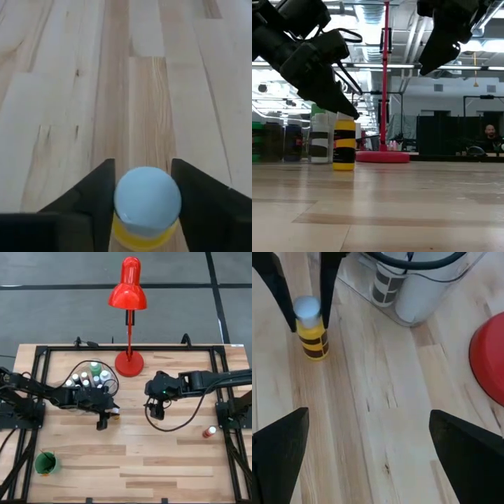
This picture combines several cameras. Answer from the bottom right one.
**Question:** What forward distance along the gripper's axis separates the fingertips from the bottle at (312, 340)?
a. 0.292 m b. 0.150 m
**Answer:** b.

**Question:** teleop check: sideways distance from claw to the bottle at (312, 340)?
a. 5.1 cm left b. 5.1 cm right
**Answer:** a.

